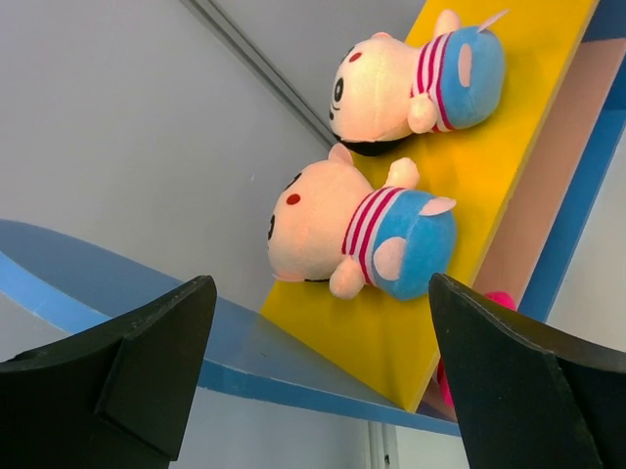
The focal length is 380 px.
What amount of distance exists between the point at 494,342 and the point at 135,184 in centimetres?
42.3

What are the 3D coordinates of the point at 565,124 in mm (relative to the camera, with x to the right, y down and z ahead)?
(295, -132, 450)

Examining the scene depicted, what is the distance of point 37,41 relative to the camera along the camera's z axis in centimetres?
37.5

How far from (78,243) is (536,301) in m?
0.524

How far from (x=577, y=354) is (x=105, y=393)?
9.2 centimetres

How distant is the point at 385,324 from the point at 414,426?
8.1 centimetres

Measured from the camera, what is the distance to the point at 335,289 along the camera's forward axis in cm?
29.0

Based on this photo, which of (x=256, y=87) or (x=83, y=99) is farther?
(x=256, y=87)

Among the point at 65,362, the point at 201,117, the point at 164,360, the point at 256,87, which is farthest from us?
the point at 256,87

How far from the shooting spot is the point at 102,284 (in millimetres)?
190

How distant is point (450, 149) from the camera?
366 mm

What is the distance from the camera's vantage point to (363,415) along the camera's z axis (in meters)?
0.242

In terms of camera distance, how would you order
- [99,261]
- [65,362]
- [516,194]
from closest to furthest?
[65,362] < [99,261] < [516,194]

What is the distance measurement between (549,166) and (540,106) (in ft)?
0.453

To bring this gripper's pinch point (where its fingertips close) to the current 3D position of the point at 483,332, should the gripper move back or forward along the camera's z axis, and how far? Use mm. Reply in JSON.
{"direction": "back", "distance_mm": 52}

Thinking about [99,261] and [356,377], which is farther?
[356,377]

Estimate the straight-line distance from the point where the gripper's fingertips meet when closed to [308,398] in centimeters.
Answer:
8.9

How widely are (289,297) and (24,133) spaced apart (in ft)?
0.957

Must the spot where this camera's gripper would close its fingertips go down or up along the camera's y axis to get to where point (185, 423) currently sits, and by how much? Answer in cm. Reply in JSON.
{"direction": "down", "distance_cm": 3.9}

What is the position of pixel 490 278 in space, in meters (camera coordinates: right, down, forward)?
(0.192, 0.049, 0.422)

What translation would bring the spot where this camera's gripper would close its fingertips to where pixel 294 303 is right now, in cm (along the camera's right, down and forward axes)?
(-2.5, 5.2, 25.1)

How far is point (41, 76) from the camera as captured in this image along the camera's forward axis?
369 millimetres

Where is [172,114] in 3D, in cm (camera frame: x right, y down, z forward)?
(-19.0, -15.7, 49.7)

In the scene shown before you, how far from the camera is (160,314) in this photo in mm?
102

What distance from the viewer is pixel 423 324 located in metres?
0.309

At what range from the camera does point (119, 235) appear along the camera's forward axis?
393mm

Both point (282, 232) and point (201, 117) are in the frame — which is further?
point (201, 117)
